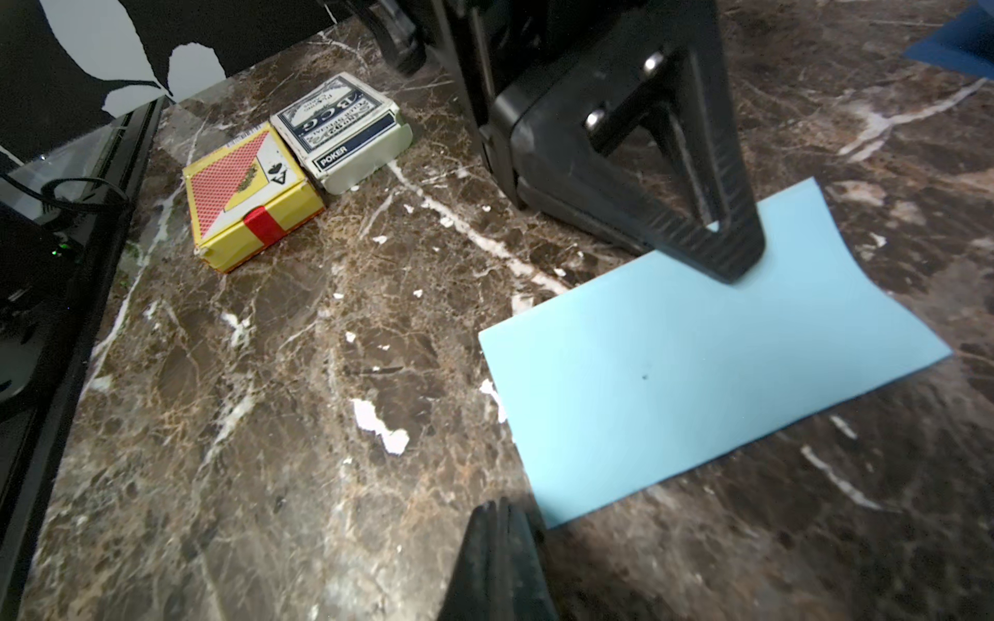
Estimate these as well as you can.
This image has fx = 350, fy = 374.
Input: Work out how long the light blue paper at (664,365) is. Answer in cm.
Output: 12.0
